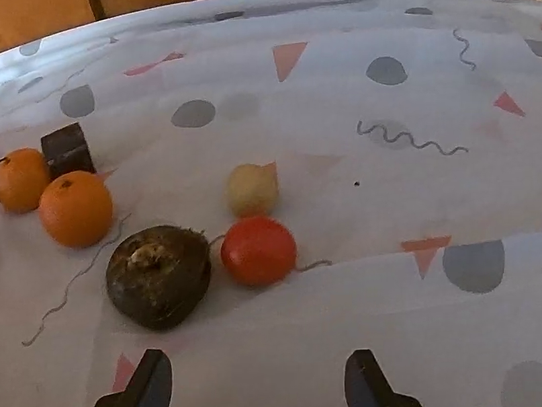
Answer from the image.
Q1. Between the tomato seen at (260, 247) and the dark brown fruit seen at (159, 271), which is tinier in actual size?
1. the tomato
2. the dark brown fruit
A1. 1.

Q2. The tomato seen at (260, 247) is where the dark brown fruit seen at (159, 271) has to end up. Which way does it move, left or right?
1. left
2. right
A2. 2.

